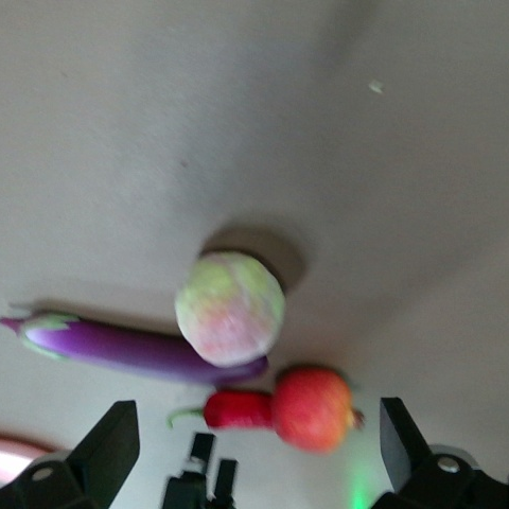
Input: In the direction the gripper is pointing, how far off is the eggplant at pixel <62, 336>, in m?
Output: approx. 0.199 m
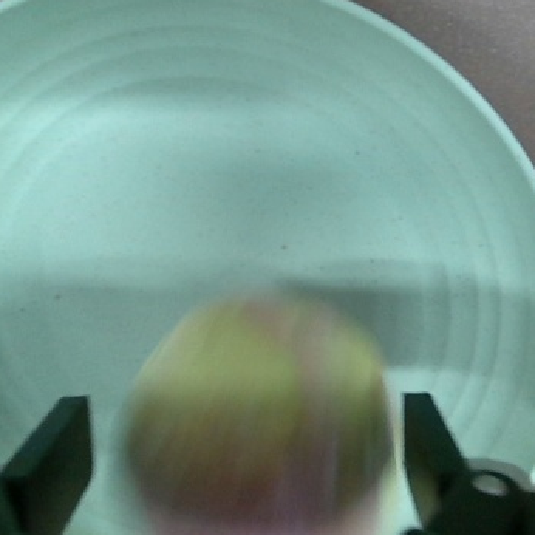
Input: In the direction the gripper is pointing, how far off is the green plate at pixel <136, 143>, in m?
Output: approx. 0.032 m
